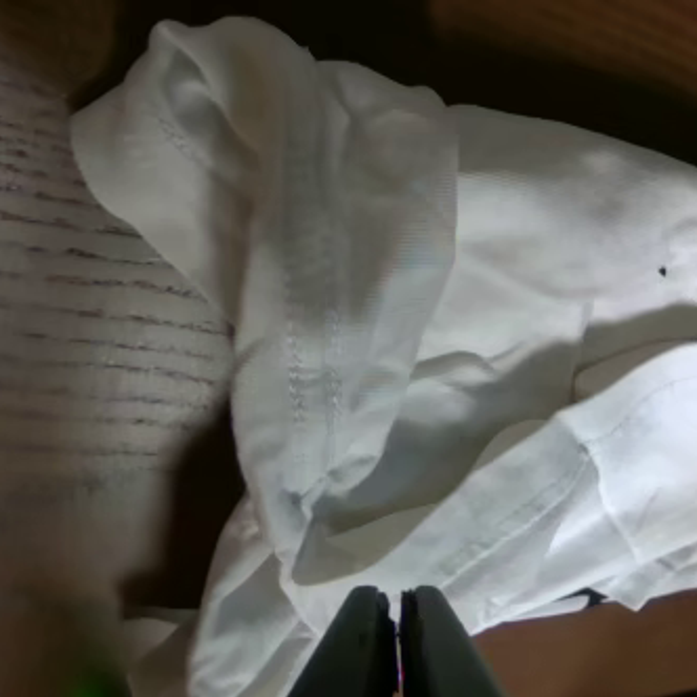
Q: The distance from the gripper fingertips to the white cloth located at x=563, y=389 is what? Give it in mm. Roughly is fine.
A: 85
